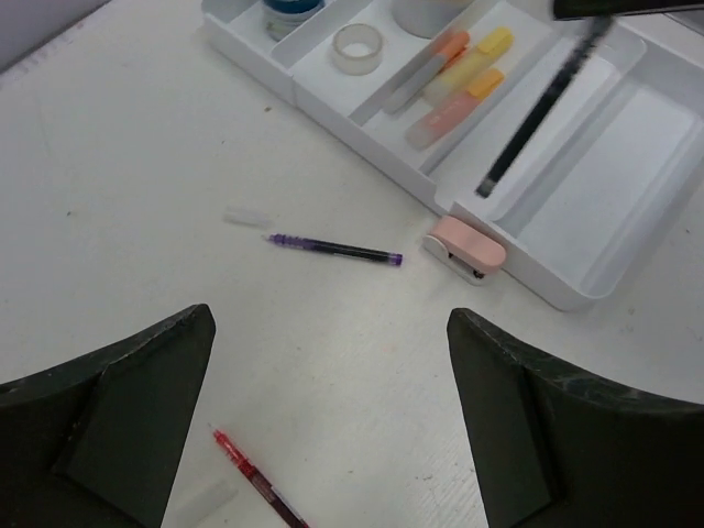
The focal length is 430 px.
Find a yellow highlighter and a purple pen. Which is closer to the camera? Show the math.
Yellow highlighter: pixel (495, 44), depth ~ 43.1 cm
Purple pen: pixel (284, 241), depth ~ 37.3 cm
Comparison: 37.3 < 43.1
Closer: purple pen
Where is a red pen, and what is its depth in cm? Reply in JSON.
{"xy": [235, 455], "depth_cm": 31.4}
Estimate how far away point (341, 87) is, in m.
0.432
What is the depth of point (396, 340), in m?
0.351
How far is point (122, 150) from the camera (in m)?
0.411
